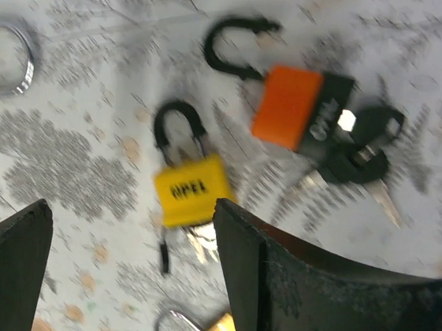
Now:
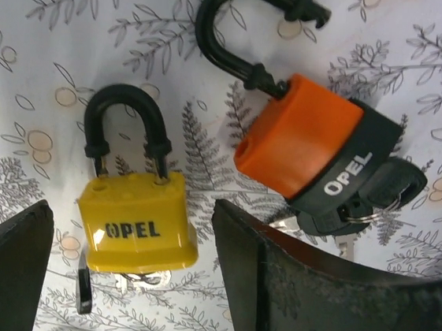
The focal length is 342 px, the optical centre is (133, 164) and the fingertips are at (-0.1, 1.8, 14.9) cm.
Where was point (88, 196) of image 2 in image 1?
[159, 176]
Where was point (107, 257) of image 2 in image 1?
[174, 213]
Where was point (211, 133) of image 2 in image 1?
[234, 117]
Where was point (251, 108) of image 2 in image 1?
[257, 96]
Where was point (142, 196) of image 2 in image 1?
[192, 167]
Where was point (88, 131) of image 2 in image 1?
[155, 131]
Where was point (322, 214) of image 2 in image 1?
[334, 163]
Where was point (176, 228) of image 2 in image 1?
[219, 185]
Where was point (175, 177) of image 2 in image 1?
[214, 152]
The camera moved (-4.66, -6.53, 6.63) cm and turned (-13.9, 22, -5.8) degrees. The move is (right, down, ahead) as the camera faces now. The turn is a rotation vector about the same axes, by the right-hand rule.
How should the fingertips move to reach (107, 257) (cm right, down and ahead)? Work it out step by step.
Same point in image 1: (174, 213)
Lens distortion: small
With the camera's turn undone = (174, 213) rotated by (13.9, -22, 5.8) degrees = (39, 126)
Shift in y = 126 − 257 = -131 px
Pixels from centre = 126 − 164 = -38 px
Depth = (focal length × move down − pixels from centre × move ahead) / shift = (342 × (-6.53) − (-38) × 6.63) / (-131) = (-2233.26 − (-251.94)) / (-131) = -1981.32 / (-131) = 15.1 cm
Right of the camera = (x − centre x) × depth / focal length = (107 − 133) × 15.1 / 342 = -1.1 cm
Down from the camera = (y − centre y) × depth / focal length = (257 − 164) × 15.1 / 342 = 4.1 cm
Offset = (right, down, depth) − fingertips = (-1.1, 4.1, 15.1) − (-0.1, 1.8, 14.9) = (-1.0, 2.3, 0.2) cm
Would closing now pinch that exact spot? maybe
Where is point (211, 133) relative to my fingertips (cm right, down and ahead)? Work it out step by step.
Same point in image 1: (234, 117)
Lens distortion: small
With the camera's turn undone = (234, 117) rotated by (13.9, -22, 5.8) degrees = (110, 35)
Shift in x = 110 − 211 = -101 px
Pixels from centre = 110 − 133 = -23 px
Depth = (focal length × move right − pixels from centre × move ahead) / shift = (342 × (-4.66) − (-23) × 6.63) / (-101) = (-1593.72 − (-152.49)) / (-101) = -1441.23 / (-101) = 14.3 cm
Right of the camera = (x − centre x) × depth / focal length = (211 − 133) × 14.3 / 342 = 3.3 cm
Down from the camera = (y − centre y) × depth / focal length = (133 − 164) × 14.3 / 342 = -1.3 cm
Offset = (right, down, depth) − fingertips = (3.3, -1.3, 14.3) − (-0.1, 1.8, 14.9) = (3.4, -3.1, -0.6) cm
Would closing now pinch that exact spot? no
